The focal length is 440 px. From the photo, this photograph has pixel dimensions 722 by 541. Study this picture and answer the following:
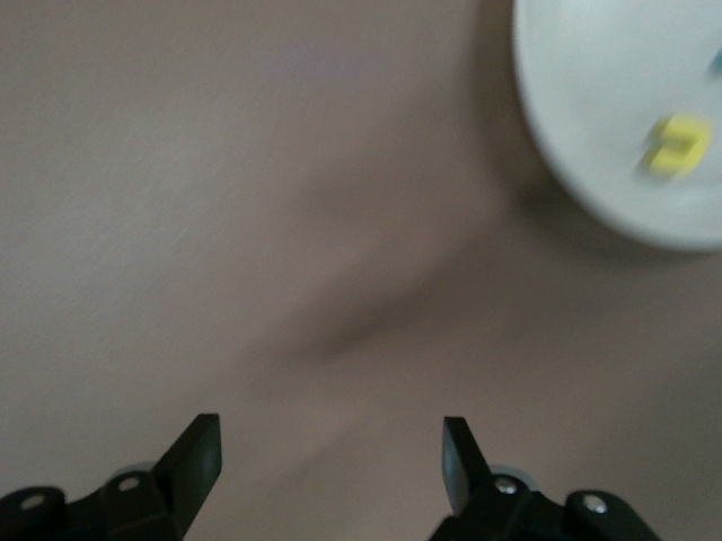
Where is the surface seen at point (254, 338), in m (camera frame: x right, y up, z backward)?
(-0.055, -0.033, -0.219)

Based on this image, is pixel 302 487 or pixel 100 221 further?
pixel 302 487

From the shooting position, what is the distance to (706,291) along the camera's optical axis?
0.755ft

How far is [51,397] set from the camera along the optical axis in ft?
0.716

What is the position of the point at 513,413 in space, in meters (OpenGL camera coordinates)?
(0.082, -0.077, -0.239)

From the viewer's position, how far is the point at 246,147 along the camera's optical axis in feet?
0.657

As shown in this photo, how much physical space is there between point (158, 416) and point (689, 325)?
0.286 m

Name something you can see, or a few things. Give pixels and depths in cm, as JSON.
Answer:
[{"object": "yellow letter", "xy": [678, 147], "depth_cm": 20.5}]

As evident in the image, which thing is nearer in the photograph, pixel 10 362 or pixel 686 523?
pixel 10 362

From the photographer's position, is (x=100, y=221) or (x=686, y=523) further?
(x=686, y=523)

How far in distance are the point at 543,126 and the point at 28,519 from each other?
0.216 m

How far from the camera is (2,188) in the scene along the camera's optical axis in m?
0.197

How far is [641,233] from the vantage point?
208 millimetres

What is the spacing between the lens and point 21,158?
0.638 ft

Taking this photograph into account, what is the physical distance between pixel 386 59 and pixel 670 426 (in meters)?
0.253

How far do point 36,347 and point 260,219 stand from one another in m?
0.128

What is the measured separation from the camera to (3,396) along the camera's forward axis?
21.6cm

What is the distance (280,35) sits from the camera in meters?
0.191
